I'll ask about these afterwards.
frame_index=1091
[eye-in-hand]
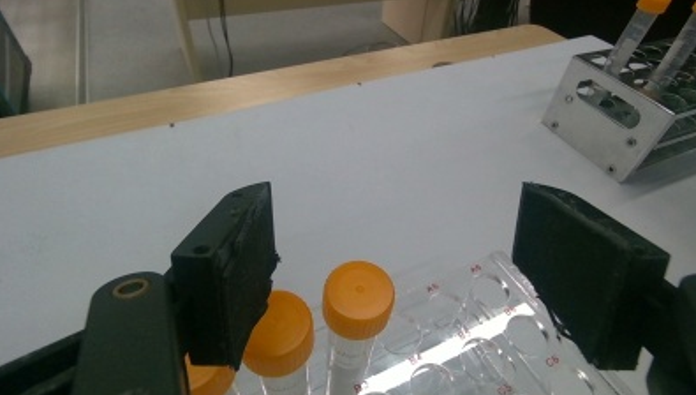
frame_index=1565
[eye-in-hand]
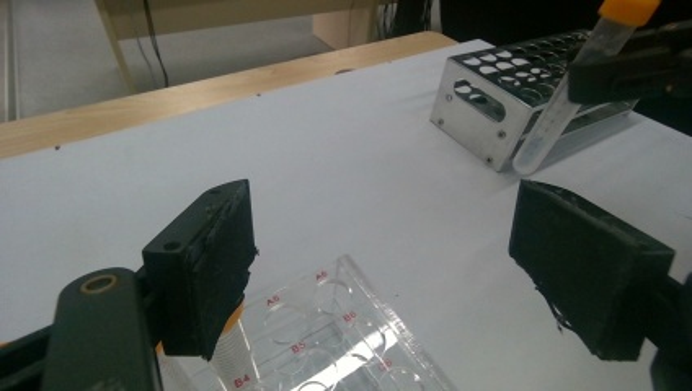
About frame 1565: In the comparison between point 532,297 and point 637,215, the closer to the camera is point 532,297.
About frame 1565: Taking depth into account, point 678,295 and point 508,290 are 203 mm apart.
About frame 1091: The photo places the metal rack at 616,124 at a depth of 324 mm.
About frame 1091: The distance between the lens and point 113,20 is 2130 mm.
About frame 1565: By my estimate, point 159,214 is 275 mm from the camera.
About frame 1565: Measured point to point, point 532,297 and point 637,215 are 154 mm apart.
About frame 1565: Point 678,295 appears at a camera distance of 61 mm.
